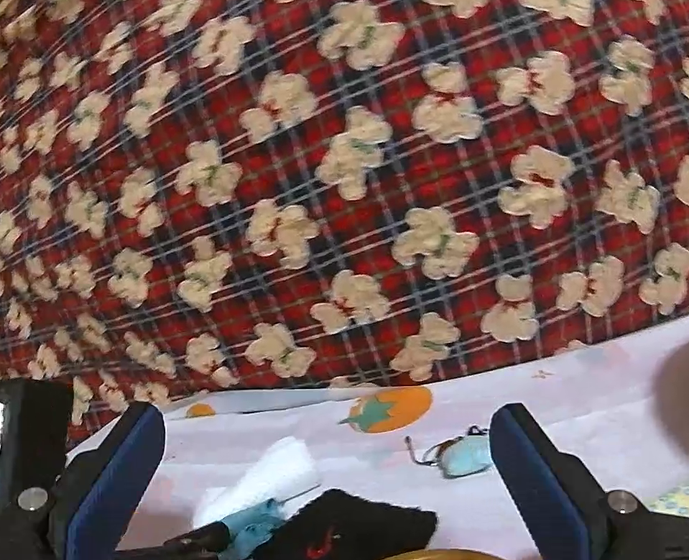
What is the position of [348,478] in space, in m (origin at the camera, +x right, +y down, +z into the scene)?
(0.004, 0.158, 0.327)

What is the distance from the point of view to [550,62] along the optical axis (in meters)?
0.34

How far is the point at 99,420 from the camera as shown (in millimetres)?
625

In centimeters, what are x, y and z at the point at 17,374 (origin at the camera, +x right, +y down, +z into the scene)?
(-60.6, 17.6, 64.2)

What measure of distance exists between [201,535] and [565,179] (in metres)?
0.39

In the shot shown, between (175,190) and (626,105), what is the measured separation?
1.534ft

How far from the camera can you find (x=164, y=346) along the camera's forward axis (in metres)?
0.52

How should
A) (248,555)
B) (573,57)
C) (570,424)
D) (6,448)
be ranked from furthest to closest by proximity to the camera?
(573,57), (570,424), (248,555), (6,448)

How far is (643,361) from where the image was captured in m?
0.34

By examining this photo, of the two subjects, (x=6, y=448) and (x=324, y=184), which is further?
(x=324, y=184)

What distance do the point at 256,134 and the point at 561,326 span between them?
361 millimetres

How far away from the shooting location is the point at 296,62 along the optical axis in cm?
38.5

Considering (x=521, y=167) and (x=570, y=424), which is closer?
(x=570, y=424)

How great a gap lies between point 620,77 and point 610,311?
9.13 inches

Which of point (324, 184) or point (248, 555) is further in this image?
point (324, 184)

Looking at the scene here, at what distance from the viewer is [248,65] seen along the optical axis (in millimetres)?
394

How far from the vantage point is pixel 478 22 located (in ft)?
1.13

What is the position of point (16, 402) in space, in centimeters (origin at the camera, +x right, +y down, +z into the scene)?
(-12.2, 4.6, 12.6)

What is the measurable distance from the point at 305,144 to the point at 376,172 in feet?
0.24

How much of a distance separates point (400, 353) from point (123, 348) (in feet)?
1.22

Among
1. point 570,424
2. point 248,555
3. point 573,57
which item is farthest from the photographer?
point 573,57

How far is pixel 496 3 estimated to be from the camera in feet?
1.10

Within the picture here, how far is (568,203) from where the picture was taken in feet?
1.20
